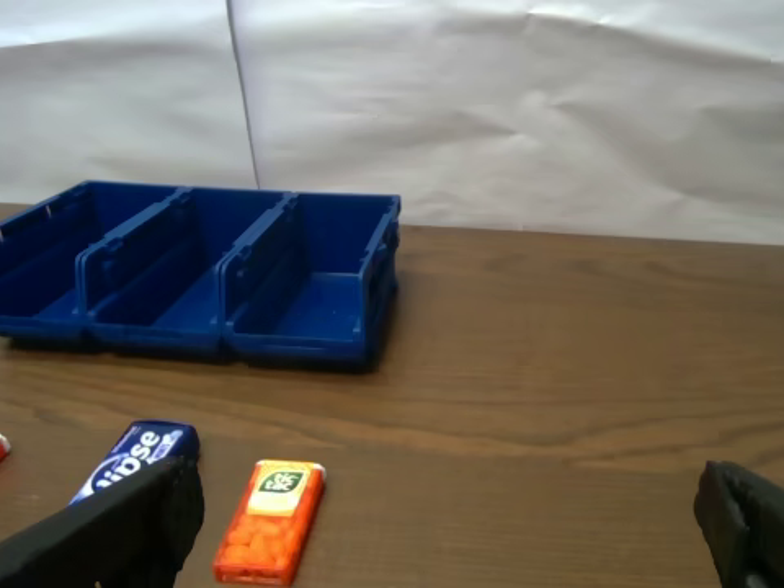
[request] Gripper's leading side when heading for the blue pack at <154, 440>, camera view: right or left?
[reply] Left
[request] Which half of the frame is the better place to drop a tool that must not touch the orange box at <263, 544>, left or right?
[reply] Right
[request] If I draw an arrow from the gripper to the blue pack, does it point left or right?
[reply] Left
